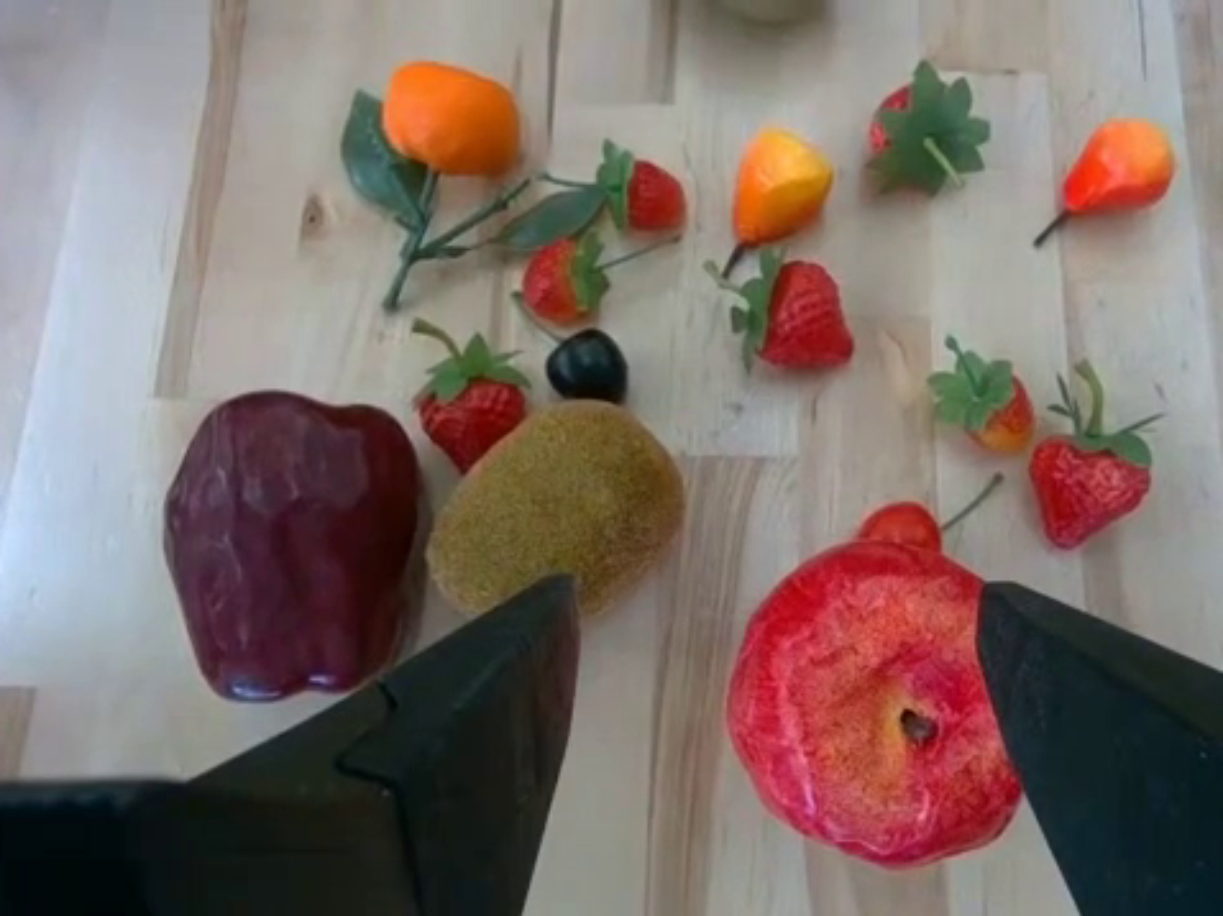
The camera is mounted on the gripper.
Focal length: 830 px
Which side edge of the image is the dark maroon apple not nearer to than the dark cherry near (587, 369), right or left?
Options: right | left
right
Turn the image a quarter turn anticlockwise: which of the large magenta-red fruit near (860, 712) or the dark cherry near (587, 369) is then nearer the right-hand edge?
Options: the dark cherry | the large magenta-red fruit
the large magenta-red fruit
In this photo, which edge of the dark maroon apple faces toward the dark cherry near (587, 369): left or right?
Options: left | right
right
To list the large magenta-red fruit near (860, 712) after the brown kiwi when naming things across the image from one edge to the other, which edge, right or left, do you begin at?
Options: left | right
left
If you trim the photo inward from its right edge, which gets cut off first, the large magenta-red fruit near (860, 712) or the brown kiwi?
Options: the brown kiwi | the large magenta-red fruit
the large magenta-red fruit
